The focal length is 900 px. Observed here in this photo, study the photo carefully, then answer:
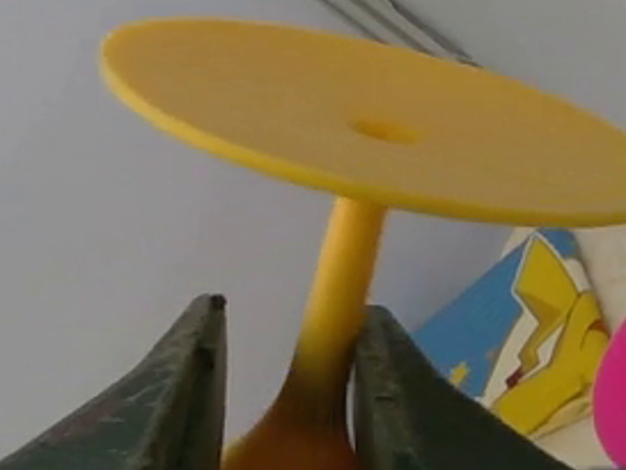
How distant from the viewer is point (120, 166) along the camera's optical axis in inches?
32.30

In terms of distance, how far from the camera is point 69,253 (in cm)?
81.2

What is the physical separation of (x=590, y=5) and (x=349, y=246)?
0.65 metres

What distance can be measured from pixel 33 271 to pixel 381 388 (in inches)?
29.14

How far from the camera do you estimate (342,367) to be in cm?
13.3

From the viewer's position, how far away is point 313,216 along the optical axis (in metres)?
0.90

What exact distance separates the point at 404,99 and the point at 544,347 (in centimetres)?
64.7

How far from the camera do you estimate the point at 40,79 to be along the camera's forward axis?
2.574ft

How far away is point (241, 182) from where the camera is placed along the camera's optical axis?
86.9 cm

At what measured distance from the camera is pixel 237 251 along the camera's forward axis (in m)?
0.87

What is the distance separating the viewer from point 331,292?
132 mm

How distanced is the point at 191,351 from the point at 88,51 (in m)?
0.73

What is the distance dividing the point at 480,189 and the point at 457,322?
31.01 inches

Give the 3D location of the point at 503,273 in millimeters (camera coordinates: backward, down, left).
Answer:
(-858, 37, -181)

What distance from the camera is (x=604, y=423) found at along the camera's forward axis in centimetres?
29.5

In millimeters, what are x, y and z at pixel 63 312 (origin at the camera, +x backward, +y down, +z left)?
(-815, 70, 225)

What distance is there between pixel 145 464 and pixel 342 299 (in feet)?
0.18

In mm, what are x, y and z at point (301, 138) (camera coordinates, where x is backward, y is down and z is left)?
(-114, -12, 1)
